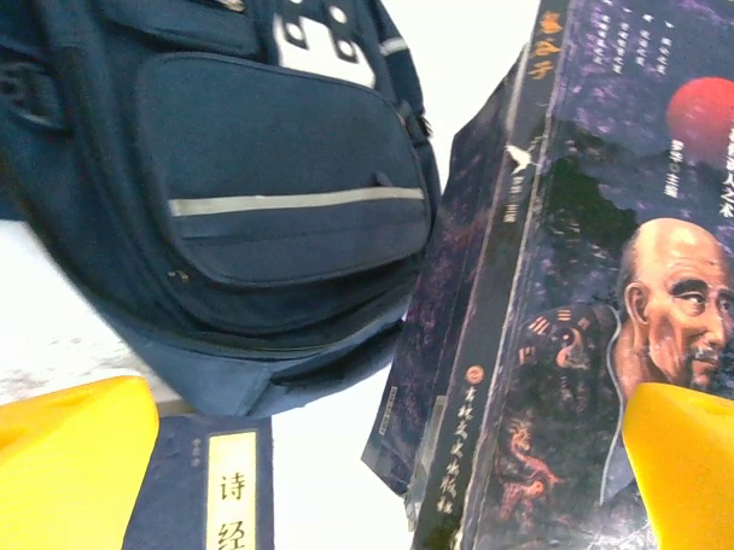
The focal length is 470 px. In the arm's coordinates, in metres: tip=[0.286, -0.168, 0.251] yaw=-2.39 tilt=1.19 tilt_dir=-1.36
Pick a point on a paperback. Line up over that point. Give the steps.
Paperback: pixel (603, 271)
Spot straight below the gripper: (67, 425)
Gap right in the picture ≈ 0.072 m
Gap up in the picture ≈ 0.045 m
Picture right, in the arm's axes = (cos(yaw), sin(yaw)) = (cos(-2.39), sin(-2.39)) = (-0.731, -0.683)
Picture up, in the arm's axes = (-sin(yaw), cos(yaw)) = (0.683, -0.731)
Move = gap right × picture right + gap up × picture up = 0.072 × (-0.731, -0.683) + 0.045 × (0.683, -0.731) = (-0.022, -0.082) m
New position = tip + move = (0.286, -0.168) + (-0.022, -0.082) = (0.264, -0.250) m
Distance to move = √((-0.022)² + (-0.082)²) = 0.085 m
Already lined up (within 0.02 m)? 0.085 ≥ 0.02, so no
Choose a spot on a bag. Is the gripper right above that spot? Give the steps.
Bag: pixel (277, 200)
Spot straight below the gripper: (67, 425)
Gap right in the picture ≈ 0.089 m
Gap up in the picture ≈ 0.147 m
Picture right, in the arm's axes = (cos(yaw), sin(yaw)) = (cos(-2.39), sin(-2.39)) = (-0.731, -0.683)
Picture up, in the arm's axes = (-sin(yaw), cos(yaw)) = (0.683, -0.731)
Move = gap right × picture right + gap up × picture up = 0.089 × (-0.731, -0.683) + 0.147 × (0.683, -0.731) = (0.035, -0.168) m
New position = tip + move = (0.286, -0.168) + (0.035, -0.168) = (0.321, -0.336) m
Distance to move = √(0.035² + (-0.168)²) = 0.172 m
Lined up (within 0.02 m)? 0.172 ≥ 0.02, so no
